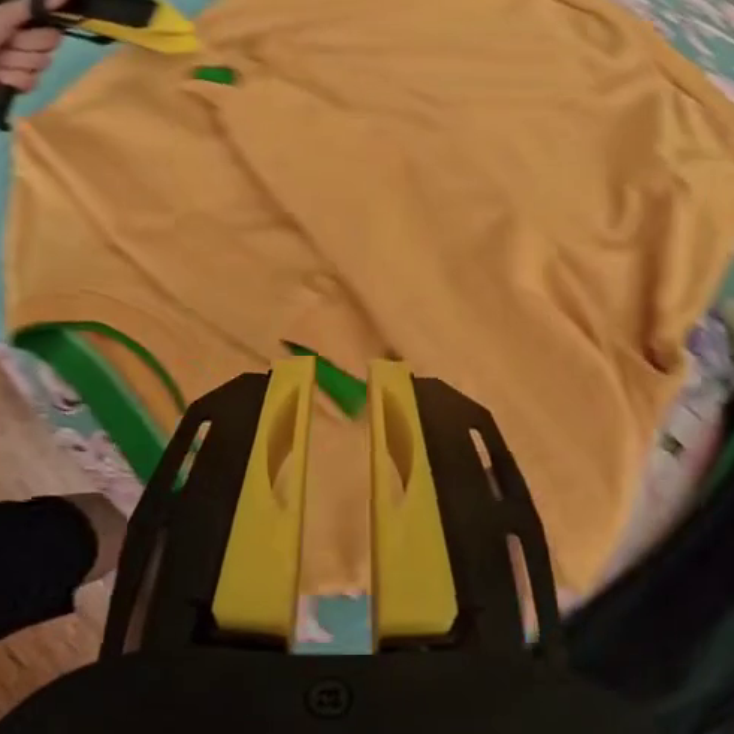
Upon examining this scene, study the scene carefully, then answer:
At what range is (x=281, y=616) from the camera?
58 mm

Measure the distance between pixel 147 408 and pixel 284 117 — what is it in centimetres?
23.0

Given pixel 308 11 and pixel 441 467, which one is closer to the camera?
pixel 441 467

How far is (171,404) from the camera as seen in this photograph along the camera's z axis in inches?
9.53

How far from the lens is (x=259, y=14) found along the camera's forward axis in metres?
0.307

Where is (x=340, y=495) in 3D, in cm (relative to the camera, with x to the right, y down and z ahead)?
(-1.4, 7.1, 22.7)

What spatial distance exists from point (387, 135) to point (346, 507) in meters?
0.254

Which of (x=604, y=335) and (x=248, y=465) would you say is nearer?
(x=248, y=465)

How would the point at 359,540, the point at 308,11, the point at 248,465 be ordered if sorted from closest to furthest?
the point at 248,465 < the point at 359,540 < the point at 308,11

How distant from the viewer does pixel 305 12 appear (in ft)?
0.999

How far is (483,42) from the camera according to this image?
11.46 inches

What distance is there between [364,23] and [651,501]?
437 mm

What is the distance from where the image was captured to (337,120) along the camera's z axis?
28.3 cm

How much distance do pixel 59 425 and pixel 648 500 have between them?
1.355 ft

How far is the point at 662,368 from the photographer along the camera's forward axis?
0.804ft

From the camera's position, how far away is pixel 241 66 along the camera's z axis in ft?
0.963

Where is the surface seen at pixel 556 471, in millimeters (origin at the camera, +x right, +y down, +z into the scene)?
(110, 59, 226)

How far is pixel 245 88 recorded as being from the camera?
281 mm

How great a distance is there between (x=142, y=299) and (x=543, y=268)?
0.267m

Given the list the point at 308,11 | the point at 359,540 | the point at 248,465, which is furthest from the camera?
the point at 308,11

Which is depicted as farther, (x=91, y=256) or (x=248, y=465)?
(x=91, y=256)

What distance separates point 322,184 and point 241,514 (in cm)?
24.0

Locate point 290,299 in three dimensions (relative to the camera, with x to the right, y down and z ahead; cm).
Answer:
(-4.4, -3.9, 23.9)
